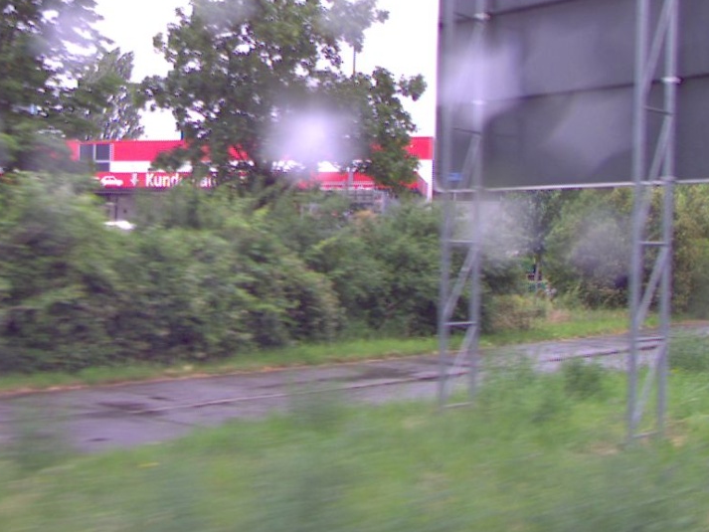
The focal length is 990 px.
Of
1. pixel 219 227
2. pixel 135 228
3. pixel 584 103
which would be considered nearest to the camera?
pixel 584 103

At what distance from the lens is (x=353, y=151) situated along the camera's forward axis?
25733 mm

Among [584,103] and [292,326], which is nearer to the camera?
[584,103]

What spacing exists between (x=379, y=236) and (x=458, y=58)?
10.2 meters

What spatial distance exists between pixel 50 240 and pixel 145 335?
5.94 ft

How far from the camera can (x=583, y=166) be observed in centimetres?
907

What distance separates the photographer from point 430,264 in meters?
19.6

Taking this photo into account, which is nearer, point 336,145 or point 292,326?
point 292,326

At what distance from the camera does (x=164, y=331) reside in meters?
13.0

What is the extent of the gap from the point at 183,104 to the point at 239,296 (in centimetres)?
998

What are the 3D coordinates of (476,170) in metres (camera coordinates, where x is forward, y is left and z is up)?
(9.77, -1.11, 0.87)

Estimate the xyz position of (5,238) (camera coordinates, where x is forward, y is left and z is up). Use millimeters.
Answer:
(11819, 4334, 334)

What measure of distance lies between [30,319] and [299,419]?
5129mm

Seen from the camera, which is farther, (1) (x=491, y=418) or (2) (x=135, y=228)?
(2) (x=135, y=228)

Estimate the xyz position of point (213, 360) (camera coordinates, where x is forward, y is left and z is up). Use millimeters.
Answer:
(13488, 1927, -1250)

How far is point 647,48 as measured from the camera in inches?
317

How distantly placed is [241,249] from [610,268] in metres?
17.0

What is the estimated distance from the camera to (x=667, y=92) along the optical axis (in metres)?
8.64

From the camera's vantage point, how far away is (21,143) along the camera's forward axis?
17658mm

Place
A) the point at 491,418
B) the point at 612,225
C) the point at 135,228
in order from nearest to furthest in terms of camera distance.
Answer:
1. the point at 491,418
2. the point at 135,228
3. the point at 612,225

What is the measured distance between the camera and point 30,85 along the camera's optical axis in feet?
70.8

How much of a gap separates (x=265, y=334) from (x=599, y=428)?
7.53 metres

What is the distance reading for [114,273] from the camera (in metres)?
12.4
